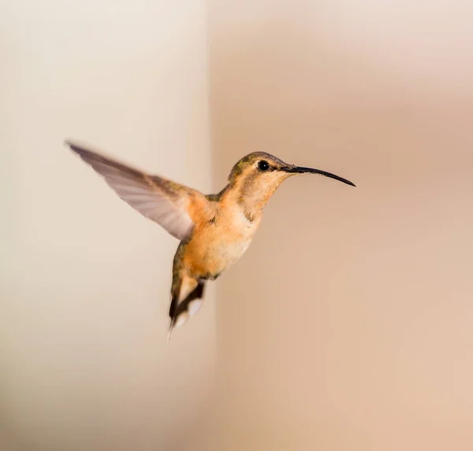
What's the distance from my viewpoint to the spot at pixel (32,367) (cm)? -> Roughly 19 cm.
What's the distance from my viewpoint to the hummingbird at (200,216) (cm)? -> Roughly 17 cm.
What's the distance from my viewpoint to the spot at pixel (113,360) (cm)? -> Roughly 20 cm.
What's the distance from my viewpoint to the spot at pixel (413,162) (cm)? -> Roughly 17 cm.
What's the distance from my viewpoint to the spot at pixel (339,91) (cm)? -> Roughly 18 cm.
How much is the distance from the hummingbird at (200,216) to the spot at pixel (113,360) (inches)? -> Roughly 2 in.
